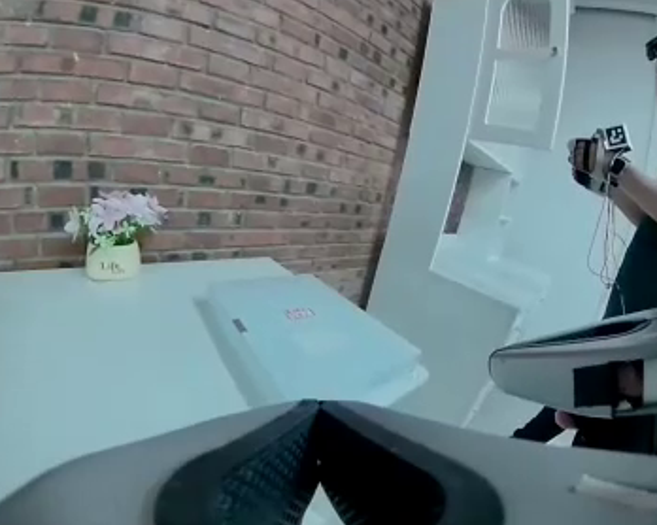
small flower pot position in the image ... column 112, row 240
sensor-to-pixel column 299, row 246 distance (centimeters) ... 99.8
